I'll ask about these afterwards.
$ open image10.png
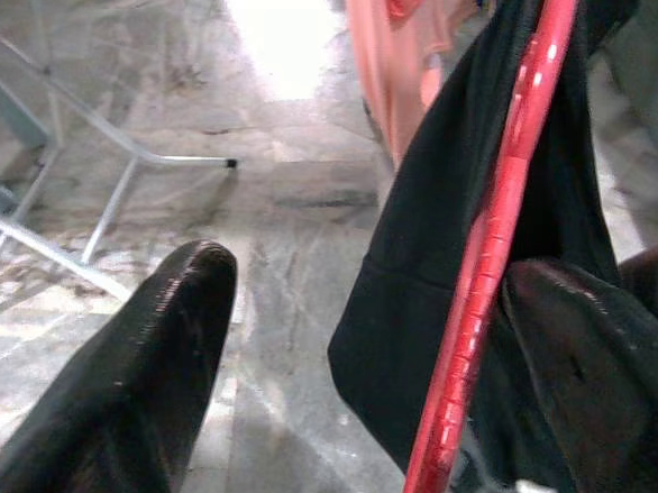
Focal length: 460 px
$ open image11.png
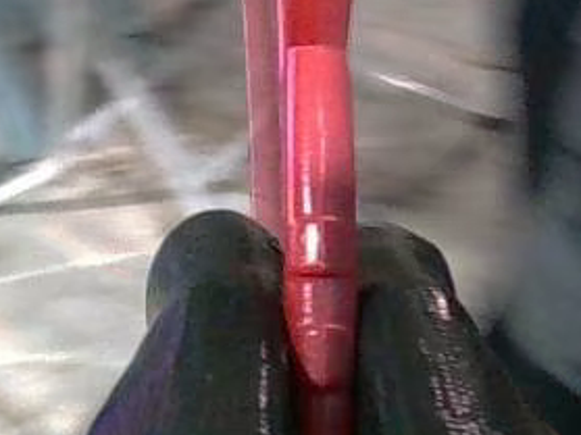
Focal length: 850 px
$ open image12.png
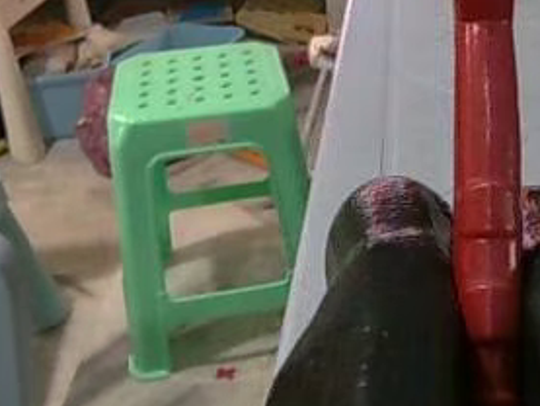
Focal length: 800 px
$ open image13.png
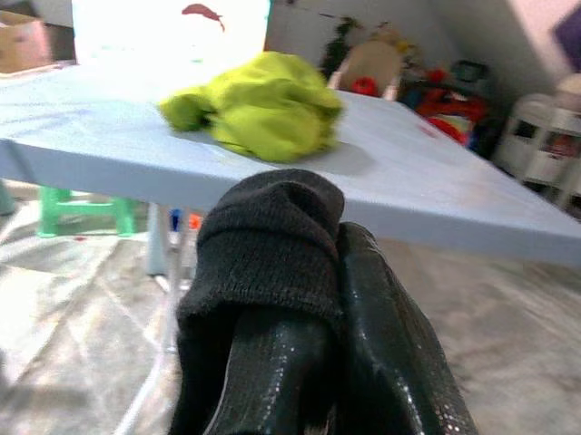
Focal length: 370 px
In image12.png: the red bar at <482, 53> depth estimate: 3.2 inches
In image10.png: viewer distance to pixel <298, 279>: 39.6 inches
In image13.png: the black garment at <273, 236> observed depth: 2.6 inches
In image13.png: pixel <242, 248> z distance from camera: 2.5 inches
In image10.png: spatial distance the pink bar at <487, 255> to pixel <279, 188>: 43.4 inches
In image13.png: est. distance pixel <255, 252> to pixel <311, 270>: 0.4 inches
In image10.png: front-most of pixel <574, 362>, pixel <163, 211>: pixel <574, 362>
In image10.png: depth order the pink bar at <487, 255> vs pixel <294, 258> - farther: pixel <294, 258>
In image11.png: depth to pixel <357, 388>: 2.7 inches
